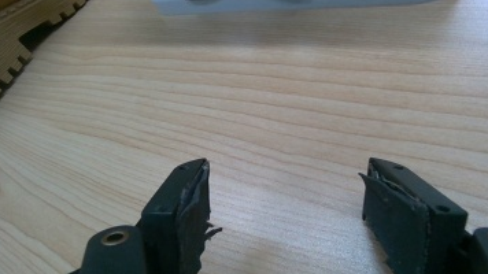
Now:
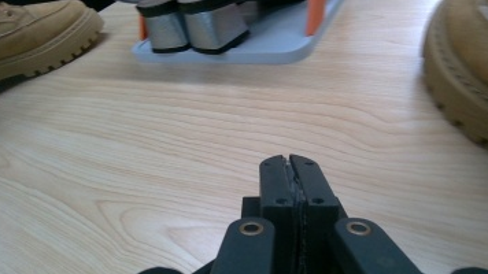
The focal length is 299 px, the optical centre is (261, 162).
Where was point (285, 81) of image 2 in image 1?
[437, 35]
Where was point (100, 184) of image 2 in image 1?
hidden
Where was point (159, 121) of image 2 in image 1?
[218, 115]
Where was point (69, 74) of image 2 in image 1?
[68, 40]
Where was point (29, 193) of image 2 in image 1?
[30, 249]
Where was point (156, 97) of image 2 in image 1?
[203, 73]
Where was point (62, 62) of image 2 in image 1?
[57, 23]
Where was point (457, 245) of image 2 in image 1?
out of view
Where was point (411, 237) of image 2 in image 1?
out of view
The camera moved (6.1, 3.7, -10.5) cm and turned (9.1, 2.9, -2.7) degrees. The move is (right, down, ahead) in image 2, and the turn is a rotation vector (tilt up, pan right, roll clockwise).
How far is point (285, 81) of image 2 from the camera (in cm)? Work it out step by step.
Match in image 1: (437, 35)
Lens distortion: small
Without the rotation = (437, 35) rotated by (-9.1, -2.9, 2.7) degrees = (413, 98)
Disparity in x = 413 - 285 = 128 px
Pixels from centre = 413 - 261 = 152 px
Depth = (focal length * move right - pixels from centre * move ahead) / disparity = (299 * 6.1 - 152 * (-10.5)) / 128 = (1823.9 - (-1596)) / 128 = 3419.9 / 128 = 26.7 cm
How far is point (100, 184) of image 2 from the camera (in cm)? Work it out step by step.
Match in image 1: hidden, so can't triangulate
Depth ~ 22.9 cm
